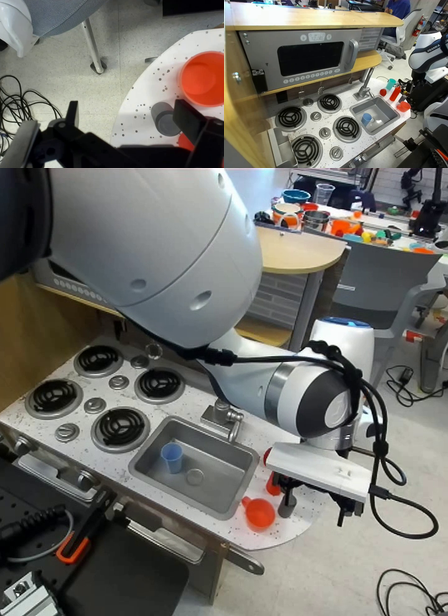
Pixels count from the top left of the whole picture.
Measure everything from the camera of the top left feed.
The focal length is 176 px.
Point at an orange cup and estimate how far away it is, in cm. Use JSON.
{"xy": [210, 79], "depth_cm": 20.7}
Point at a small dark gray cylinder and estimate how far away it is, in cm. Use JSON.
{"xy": [164, 120], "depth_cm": 17.7}
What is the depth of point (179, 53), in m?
0.223
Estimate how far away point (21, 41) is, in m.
0.286
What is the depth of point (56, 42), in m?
0.853
